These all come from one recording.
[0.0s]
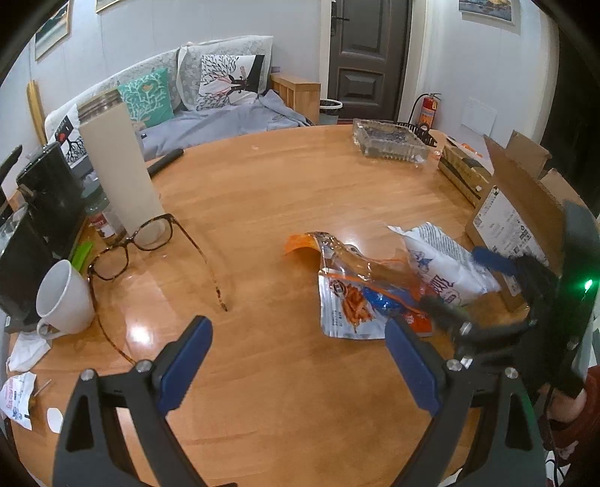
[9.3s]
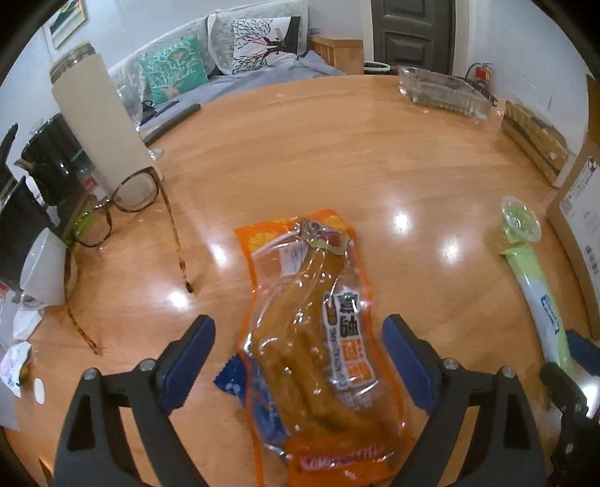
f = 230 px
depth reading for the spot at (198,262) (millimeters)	159
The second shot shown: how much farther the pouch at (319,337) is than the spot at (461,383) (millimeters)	47
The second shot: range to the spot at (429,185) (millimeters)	172
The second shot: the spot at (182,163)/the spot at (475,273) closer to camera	spot at (475,273)
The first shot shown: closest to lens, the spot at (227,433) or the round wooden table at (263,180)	spot at (227,433)
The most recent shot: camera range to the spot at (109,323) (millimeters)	138
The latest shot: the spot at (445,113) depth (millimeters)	259
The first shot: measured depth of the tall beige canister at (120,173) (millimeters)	190
